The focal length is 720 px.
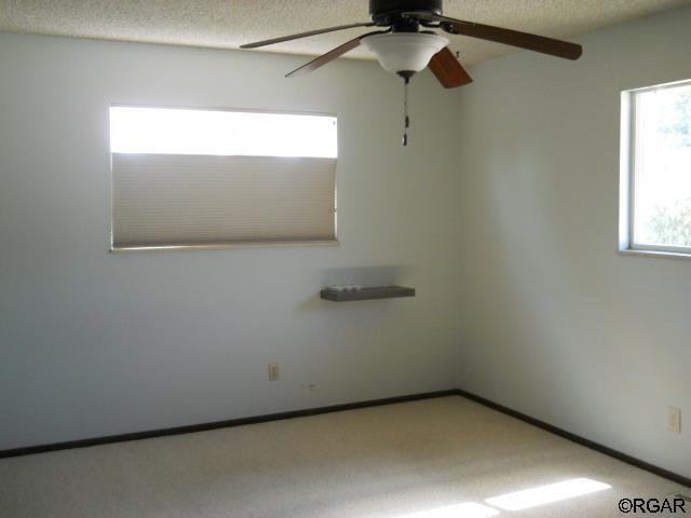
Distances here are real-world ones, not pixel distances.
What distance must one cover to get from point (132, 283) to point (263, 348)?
95cm

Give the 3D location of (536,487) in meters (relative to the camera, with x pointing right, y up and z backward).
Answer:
(0.97, -1.16, -3.67)

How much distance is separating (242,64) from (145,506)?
8.87ft

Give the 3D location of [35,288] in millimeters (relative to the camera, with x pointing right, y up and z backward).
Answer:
(-1798, -172, -4168)

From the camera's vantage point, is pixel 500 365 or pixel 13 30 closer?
pixel 13 30

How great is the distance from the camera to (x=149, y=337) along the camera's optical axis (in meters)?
4.46

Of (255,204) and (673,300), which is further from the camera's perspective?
(255,204)

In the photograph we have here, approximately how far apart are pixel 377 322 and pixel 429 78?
1.80m

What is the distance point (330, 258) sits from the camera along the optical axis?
494 centimetres

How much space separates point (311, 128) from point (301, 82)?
31 centimetres

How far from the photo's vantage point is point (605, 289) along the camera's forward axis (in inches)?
160

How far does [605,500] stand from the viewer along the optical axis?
3.49 metres

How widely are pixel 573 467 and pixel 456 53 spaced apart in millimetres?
2632

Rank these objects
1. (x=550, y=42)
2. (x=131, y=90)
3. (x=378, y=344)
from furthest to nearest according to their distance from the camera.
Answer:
(x=378, y=344) → (x=131, y=90) → (x=550, y=42)

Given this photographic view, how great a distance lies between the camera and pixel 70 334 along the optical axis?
4.27 m

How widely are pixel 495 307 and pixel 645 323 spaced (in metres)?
1.32

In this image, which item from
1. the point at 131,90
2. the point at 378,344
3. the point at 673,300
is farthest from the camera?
the point at 378,344

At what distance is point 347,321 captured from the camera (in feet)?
16.4

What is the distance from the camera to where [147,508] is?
3.46 m

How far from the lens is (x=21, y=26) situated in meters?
3.88

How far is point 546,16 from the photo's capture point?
12.1 feet

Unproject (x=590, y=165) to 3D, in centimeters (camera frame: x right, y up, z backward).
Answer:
(140, 54, -413)

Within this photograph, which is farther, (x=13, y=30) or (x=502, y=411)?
(x=502, y=411)
